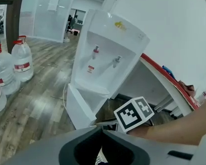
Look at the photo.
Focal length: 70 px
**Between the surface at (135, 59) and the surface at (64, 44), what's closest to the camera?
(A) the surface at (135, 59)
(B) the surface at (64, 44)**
A

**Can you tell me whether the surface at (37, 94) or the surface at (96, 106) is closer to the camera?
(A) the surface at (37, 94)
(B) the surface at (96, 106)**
B

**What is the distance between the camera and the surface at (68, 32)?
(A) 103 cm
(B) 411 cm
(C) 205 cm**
B

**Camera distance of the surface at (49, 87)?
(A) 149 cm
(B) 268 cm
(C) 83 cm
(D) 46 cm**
C

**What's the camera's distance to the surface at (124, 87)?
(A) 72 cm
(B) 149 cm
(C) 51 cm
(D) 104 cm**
D

